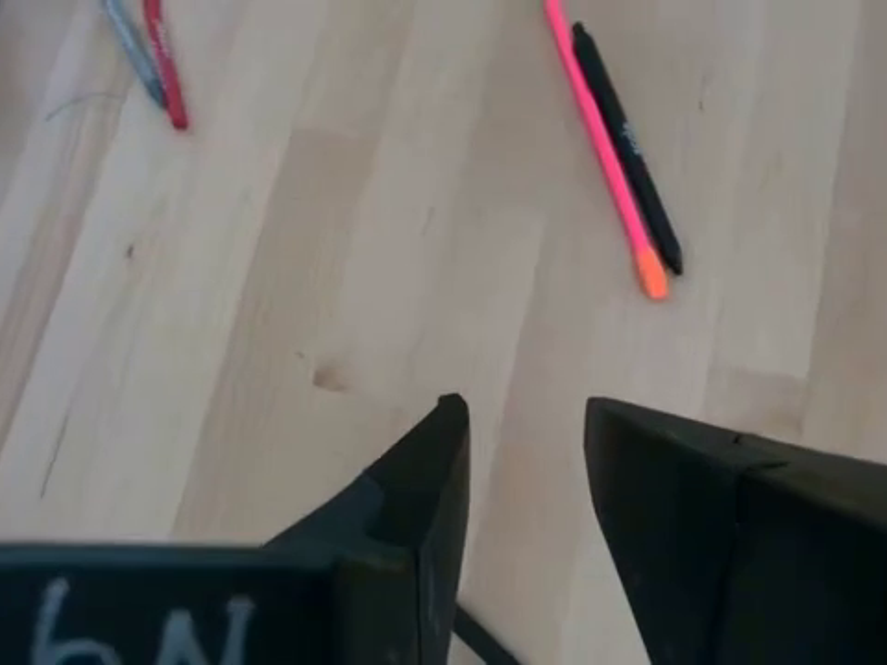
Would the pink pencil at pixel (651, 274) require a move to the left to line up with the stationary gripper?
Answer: Yep
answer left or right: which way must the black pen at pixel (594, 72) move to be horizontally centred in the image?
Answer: Left
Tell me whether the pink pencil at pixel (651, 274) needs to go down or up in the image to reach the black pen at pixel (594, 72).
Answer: Up
